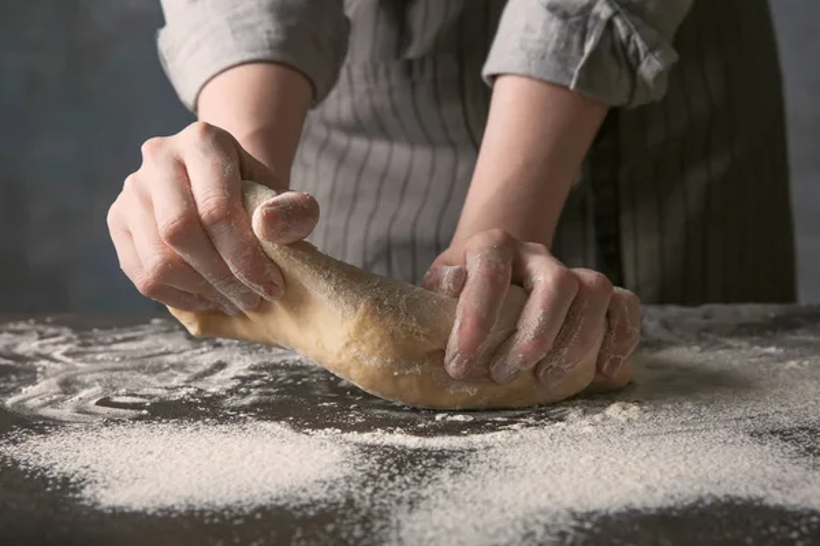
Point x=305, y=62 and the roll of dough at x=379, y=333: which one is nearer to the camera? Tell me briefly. The roll of dough at x=379, y=333 is nearer the lens.
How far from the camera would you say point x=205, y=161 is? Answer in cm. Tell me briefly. Approximately 73.3 cm.
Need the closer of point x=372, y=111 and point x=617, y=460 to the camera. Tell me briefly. Point x=617, y=460 sits closer.
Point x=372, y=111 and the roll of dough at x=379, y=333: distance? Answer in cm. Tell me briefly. Straight line: 37.9 cm.
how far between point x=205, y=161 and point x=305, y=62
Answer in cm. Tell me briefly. Around 18.5 cm.
